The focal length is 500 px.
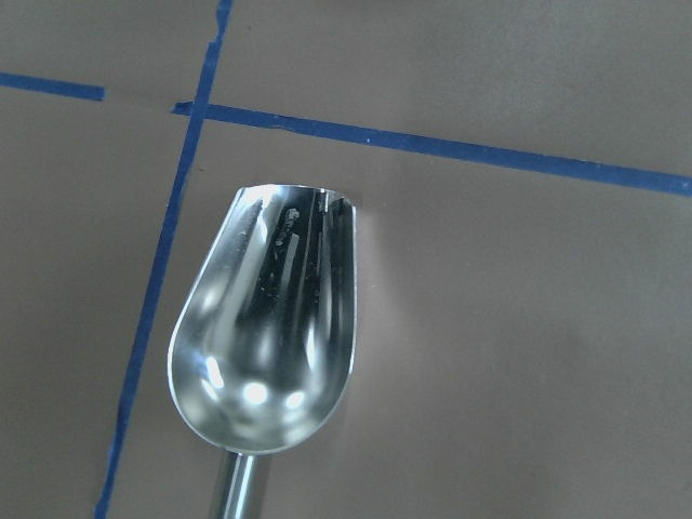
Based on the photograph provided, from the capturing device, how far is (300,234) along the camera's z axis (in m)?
0.285

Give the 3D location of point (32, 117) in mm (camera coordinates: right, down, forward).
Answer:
(-221, -99, 350)

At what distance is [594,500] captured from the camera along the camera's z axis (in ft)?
0.846

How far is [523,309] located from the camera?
0.273 meters

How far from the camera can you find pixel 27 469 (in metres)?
0.327

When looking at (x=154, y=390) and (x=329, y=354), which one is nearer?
(x=329, y=354)

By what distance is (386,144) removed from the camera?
29.6 centimetres

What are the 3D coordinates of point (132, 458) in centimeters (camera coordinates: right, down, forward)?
(-13.4, 12.6, 31.2)

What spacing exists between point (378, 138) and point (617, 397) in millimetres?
192

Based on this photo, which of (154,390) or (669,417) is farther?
(154,390)

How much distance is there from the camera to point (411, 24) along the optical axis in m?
0.299

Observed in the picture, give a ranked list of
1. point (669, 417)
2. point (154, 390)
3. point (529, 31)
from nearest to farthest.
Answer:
point (669, 417) → point (529, 31) → point (154, 390)

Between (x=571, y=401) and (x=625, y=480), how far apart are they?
4.6 cm

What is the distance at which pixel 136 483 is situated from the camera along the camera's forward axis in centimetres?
31.0

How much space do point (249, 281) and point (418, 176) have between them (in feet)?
0.377

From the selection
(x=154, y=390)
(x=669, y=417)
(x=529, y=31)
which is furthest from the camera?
(x=154, y=390)

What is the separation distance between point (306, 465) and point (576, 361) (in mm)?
161

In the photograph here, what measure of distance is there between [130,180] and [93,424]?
160 mm

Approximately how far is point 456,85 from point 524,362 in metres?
0.161

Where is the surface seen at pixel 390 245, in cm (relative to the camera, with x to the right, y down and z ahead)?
(2.5, -0.7, 29.0)

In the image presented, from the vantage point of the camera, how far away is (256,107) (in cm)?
31.5

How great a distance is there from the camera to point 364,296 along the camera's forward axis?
29.1 cm
